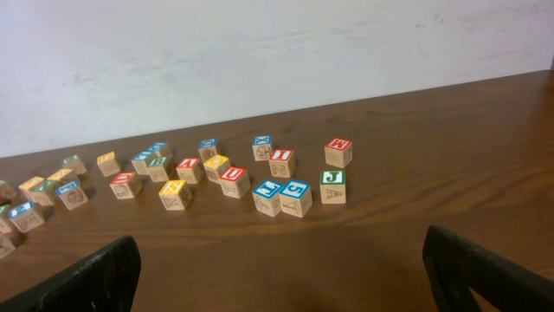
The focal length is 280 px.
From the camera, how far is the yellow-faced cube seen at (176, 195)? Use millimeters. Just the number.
374
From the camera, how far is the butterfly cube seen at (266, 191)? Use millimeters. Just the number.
344
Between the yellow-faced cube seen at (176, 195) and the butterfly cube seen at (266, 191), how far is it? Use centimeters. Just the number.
12.5
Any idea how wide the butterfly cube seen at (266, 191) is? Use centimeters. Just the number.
3.4
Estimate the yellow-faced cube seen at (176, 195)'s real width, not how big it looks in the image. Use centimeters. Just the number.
3.8
